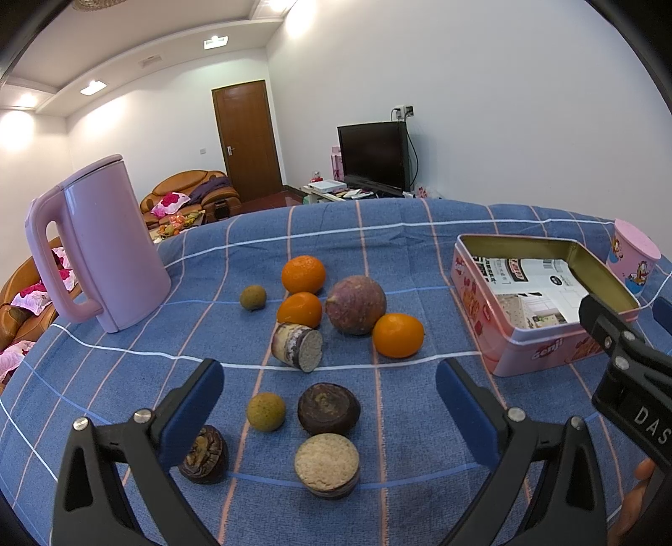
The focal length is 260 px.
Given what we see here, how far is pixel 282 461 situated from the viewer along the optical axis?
130 millimetres

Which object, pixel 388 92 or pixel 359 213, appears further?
pixel 388 92

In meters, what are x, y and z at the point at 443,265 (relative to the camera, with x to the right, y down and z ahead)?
(0.136, -0.026, 0.281)

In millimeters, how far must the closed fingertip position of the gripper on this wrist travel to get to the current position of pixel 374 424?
63

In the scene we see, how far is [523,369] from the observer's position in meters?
0.15

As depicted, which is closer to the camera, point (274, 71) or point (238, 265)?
point (238, 265)

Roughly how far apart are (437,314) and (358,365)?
0.09 meters

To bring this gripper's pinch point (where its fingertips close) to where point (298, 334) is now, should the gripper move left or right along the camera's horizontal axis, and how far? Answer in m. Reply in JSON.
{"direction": "left", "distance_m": 0.021}

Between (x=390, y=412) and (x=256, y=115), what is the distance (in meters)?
4.54

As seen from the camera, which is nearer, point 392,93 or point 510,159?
point 510,159

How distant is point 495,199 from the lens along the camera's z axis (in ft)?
3.40

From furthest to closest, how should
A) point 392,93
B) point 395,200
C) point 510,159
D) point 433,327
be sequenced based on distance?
point 392,93, point 510,159, point 395,200, point 433,327

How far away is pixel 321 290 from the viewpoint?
10.95 inches

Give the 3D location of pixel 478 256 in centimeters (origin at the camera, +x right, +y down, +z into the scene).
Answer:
(17.5, -3.6, 26.2)

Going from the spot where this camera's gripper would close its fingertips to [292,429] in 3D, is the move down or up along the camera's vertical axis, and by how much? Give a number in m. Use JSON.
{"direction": "down", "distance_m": 0.059}

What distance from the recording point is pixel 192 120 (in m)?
2.98

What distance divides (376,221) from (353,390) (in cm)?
20.8

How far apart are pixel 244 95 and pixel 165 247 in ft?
13.97

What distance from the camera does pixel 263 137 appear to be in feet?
11.99

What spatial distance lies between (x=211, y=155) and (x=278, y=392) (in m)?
4.28

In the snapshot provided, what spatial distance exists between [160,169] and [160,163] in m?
0.10

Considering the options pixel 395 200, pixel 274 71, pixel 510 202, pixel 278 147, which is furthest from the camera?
pixel 278 147

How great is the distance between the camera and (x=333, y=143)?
2275 mm

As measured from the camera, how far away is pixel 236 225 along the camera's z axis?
339 millimetres

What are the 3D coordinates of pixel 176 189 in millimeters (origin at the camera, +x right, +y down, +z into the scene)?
(-2142, -1379, 2972)

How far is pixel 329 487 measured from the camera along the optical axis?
0.09m

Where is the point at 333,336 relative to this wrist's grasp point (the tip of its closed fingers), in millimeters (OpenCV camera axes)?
(4, 8, 90)
